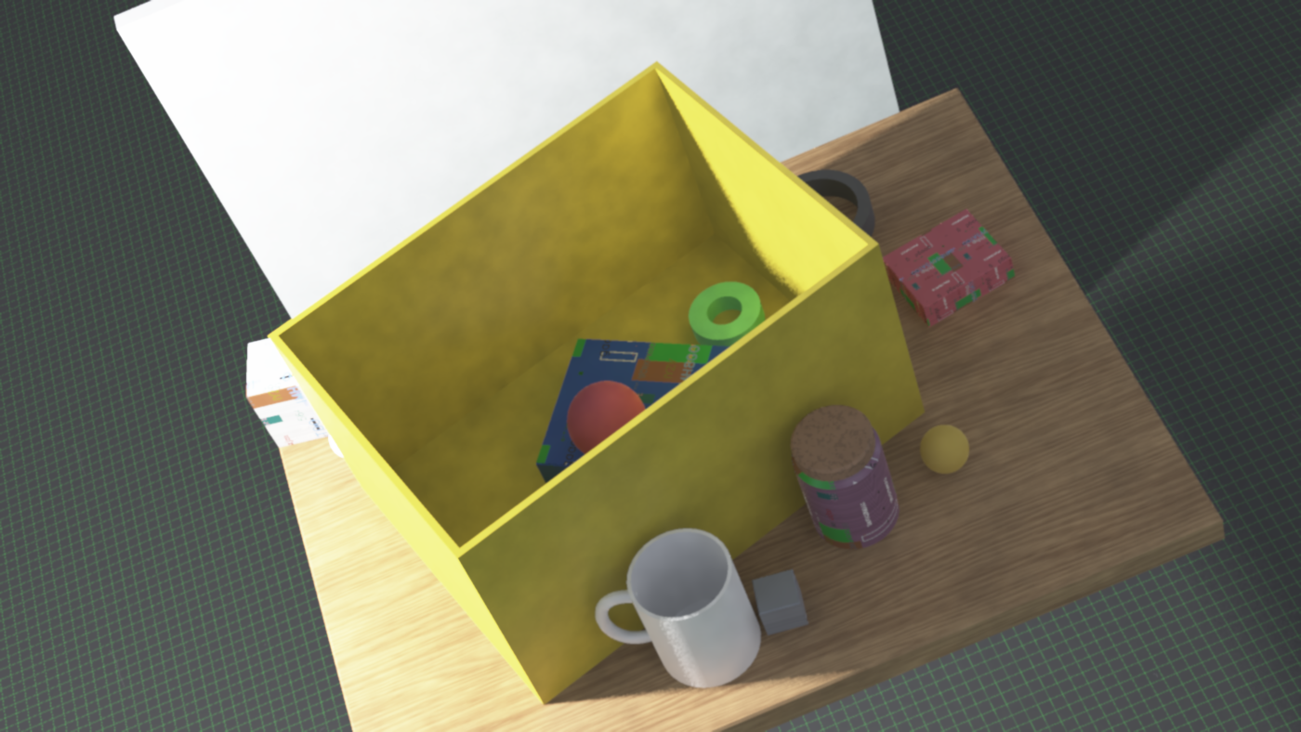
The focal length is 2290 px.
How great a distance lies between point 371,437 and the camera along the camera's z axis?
197.9 centimetres

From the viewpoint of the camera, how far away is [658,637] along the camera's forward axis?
5.777 ft

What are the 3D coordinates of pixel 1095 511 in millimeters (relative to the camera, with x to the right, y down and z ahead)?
(352, 115, 1811)

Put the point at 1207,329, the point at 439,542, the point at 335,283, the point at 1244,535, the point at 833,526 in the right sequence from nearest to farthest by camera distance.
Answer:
the point at 439,542 < the point at 833,526 < the point at 335,283 < the point at 1244,535 < the point at 1207,329

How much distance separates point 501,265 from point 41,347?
5.916 feet

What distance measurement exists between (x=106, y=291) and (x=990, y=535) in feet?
6.946

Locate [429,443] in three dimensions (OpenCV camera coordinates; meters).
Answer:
(-0.195, 0.069, 2.025)

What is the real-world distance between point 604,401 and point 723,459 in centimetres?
14.0

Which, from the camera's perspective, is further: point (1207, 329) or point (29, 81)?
point (29, 81)

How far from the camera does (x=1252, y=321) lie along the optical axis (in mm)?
3005

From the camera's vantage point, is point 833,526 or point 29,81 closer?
point 833,526

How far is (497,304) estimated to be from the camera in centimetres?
197.7

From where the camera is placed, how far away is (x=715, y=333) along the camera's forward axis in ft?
6.538

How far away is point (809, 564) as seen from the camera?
1.849m

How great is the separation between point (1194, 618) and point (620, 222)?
43.55 inches

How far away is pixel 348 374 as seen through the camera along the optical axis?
1920 millimetres

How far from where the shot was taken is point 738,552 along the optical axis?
6.134 ft

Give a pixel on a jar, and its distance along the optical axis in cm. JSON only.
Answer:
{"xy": [844, 477], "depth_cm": 176.7}
